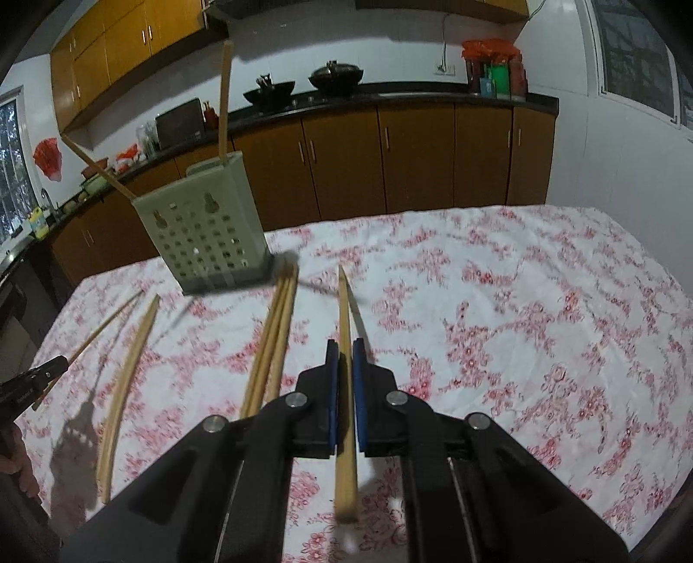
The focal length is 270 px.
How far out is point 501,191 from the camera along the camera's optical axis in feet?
4.575

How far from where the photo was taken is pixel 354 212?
58.94 inches

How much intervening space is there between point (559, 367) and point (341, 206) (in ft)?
4.620

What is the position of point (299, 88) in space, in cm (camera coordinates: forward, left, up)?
(144.2, 31.1, 131.9)

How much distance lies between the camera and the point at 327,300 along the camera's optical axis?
0.270 meters

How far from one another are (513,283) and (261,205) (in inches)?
55.99

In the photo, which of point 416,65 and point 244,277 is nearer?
point 244,277

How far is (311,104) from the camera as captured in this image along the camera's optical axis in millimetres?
1166

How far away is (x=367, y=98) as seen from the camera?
43.87 inches

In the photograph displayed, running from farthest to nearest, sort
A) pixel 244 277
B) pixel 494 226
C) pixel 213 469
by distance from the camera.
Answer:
pixel 494 226 → pixel 244 277 → pixel 213 469

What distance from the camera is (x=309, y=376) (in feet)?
0.299

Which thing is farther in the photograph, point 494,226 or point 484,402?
point 494,226

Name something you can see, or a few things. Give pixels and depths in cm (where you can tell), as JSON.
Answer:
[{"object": "chopstick", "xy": [344, 302]}, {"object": "grey-green perforated utensil holder", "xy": [207, 234], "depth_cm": 25.7}]

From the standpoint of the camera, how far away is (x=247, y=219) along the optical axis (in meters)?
0.259

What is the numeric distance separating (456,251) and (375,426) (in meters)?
0.281

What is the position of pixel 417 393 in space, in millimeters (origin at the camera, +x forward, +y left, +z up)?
(180, -54, -82)

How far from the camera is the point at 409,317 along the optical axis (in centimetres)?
24.0

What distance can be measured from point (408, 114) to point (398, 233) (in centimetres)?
113.2
